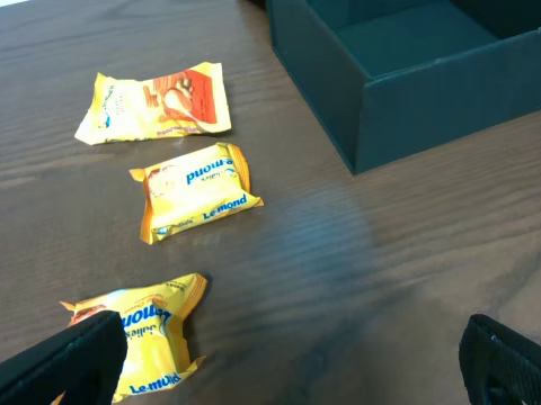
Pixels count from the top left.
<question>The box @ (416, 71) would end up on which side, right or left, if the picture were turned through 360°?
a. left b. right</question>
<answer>b. right</answer>
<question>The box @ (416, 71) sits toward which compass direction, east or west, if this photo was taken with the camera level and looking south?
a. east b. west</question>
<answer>b. west</answer>
